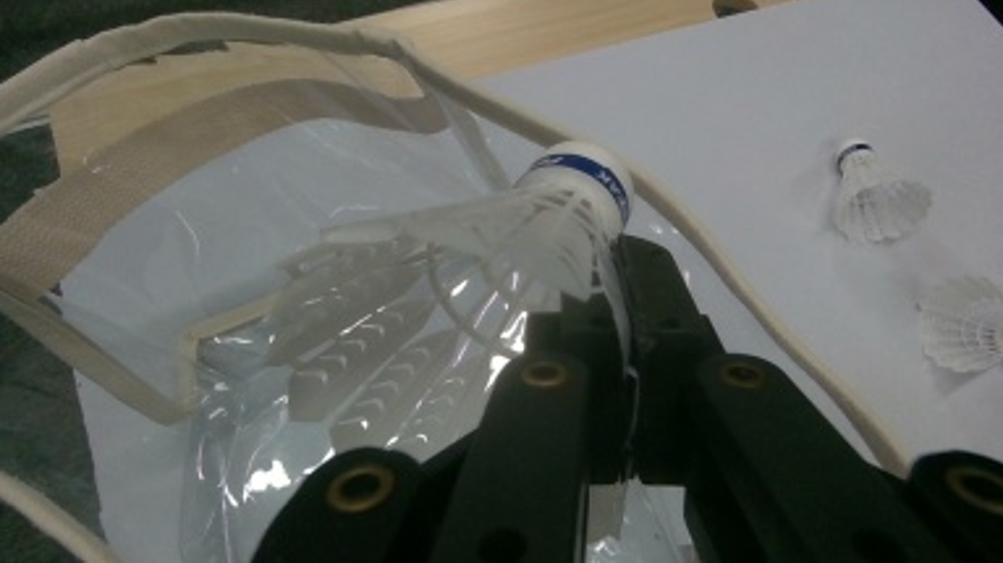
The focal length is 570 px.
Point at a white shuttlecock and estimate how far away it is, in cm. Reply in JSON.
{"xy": [978, 333], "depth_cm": 40.3}
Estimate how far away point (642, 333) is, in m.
0.081
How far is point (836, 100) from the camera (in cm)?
48.0
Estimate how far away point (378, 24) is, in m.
0.450
